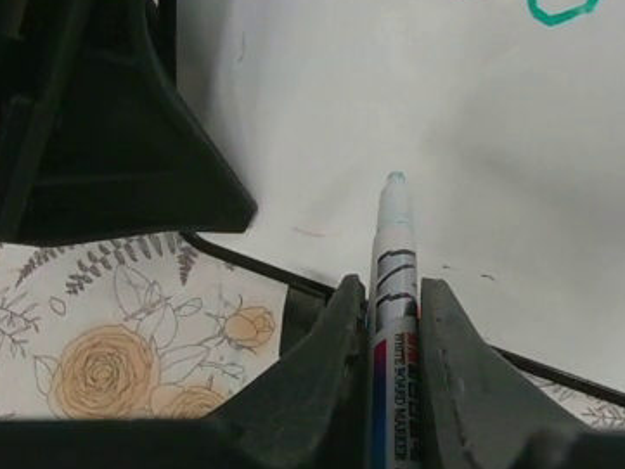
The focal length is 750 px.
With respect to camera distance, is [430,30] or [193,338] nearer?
[430,30]

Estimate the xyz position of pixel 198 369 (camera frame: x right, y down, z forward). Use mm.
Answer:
(-42, 51, 293)

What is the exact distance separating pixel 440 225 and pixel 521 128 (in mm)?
43

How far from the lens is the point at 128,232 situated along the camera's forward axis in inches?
9.53

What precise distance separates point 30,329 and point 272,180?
12.4 centimetres

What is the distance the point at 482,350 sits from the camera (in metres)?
0.104

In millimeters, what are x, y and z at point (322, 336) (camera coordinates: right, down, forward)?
(2, 15, 112)

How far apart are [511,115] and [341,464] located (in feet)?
0.490

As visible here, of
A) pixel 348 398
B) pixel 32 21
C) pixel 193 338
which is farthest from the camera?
pixel 193 338

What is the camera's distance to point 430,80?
0.694 feet

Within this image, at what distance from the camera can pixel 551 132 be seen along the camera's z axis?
20.4cm

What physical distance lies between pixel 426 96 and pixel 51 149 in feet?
0.347

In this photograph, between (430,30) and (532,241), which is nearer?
(430,30)

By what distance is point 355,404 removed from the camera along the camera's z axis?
100 mm

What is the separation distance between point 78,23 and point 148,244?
0.144 m

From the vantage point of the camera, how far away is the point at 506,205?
22.1cm

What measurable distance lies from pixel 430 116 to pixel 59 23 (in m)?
0.101

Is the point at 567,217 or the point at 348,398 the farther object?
the point at 567,217

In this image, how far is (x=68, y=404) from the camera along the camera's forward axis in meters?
0.294

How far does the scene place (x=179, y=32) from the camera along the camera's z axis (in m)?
0.239

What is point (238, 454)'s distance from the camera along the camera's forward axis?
41mm

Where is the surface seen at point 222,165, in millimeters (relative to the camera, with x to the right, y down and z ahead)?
(-28, -22, 242)

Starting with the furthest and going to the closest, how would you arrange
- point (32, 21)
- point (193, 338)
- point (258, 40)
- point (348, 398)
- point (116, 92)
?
point (193, 338) → point (258, 40) → point (116, 92) → point (32, 21) → point (348, 398)
